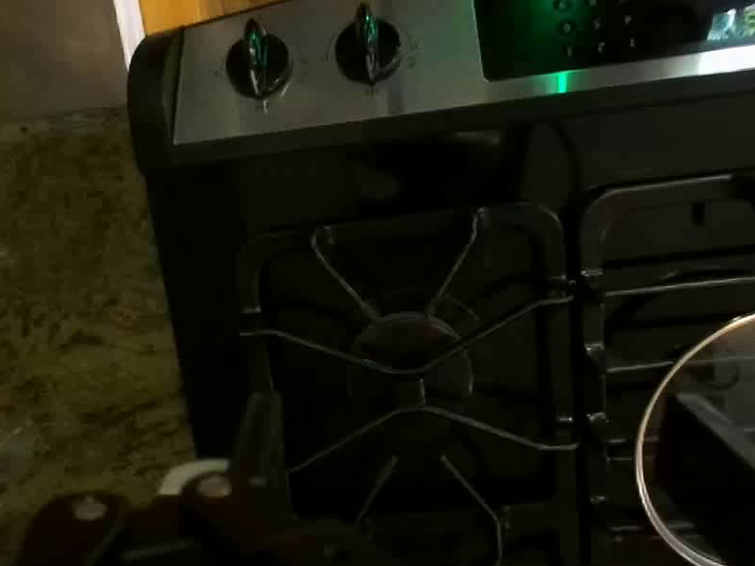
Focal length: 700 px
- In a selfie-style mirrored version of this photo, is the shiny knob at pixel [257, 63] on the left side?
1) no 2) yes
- 1
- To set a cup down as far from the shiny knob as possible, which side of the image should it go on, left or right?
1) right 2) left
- 1
